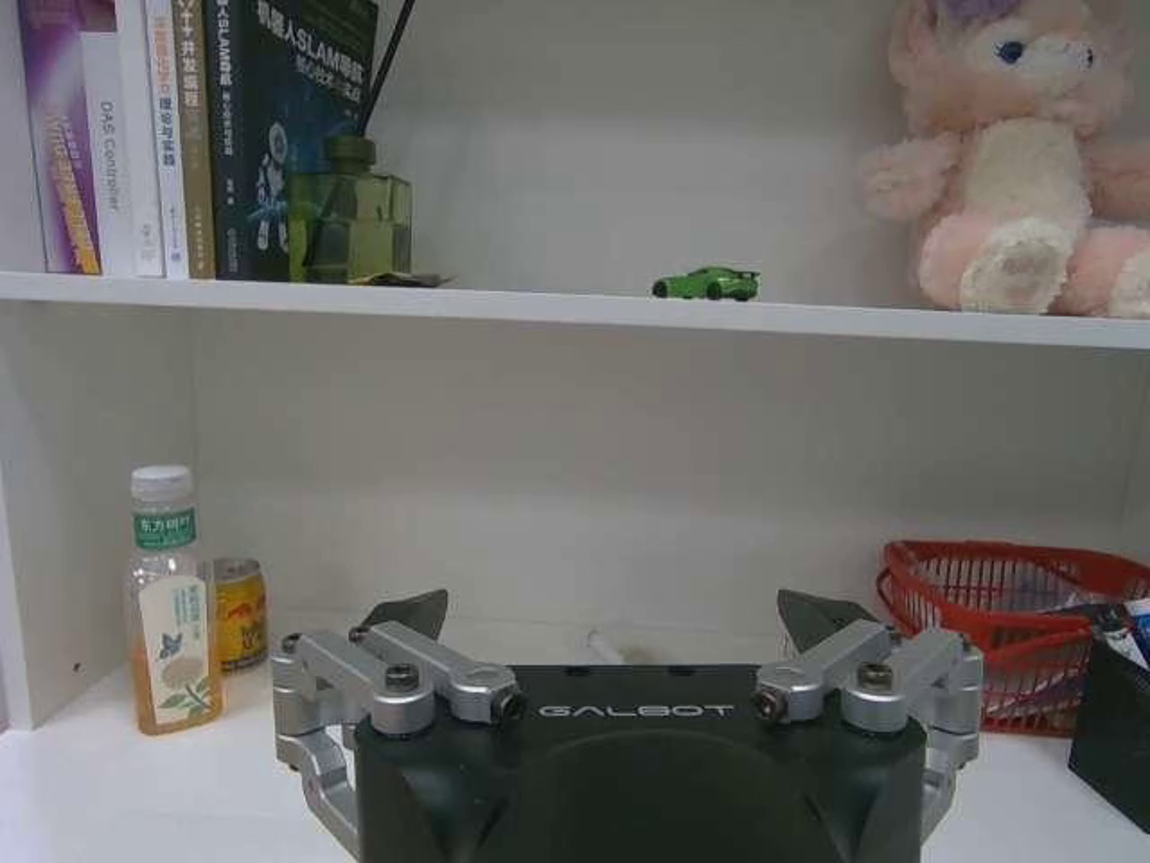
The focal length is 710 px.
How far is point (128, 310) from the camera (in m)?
0.624
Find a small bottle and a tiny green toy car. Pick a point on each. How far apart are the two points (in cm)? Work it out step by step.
Small bottle: pixel (176, 678), depth ≈ 53.8 cm
Tiny green toy car: pixel (716, 283), depth ≈ 50.2 cm
Gap across the image ≈ 50.0 cm
Depth gap = 53.8 - 50.2 = 3.6 cm
Total distance = sqrt(gap across the image^2 + depth gap^2) = sqrt(50.0^2 + 3.6^2) = 50.1 cm
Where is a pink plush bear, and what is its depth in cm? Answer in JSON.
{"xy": [1003, 175], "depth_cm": 53.6}
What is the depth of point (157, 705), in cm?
53.5
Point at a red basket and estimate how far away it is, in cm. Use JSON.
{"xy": [992, 592], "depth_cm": 72.4}
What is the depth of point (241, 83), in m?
0.496
